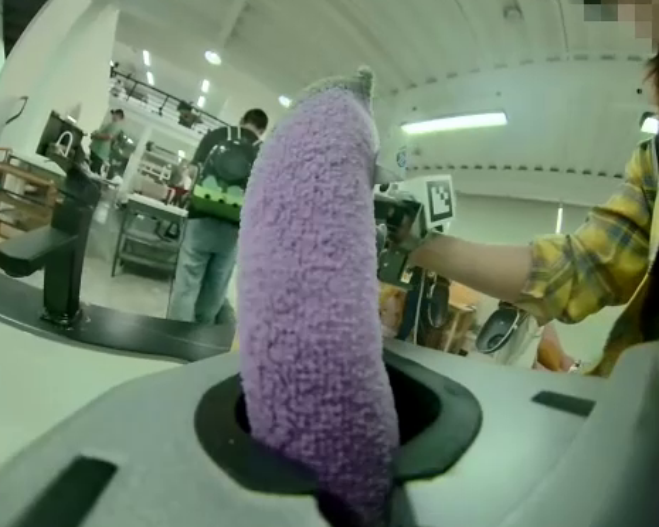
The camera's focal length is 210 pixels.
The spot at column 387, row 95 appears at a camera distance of 223 cm.
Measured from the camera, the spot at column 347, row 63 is 184 cm away.
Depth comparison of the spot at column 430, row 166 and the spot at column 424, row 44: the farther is the spot at column 430, row 166.
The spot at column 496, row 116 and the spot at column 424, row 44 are 101 cm apart.
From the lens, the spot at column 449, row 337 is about 275 cm away.
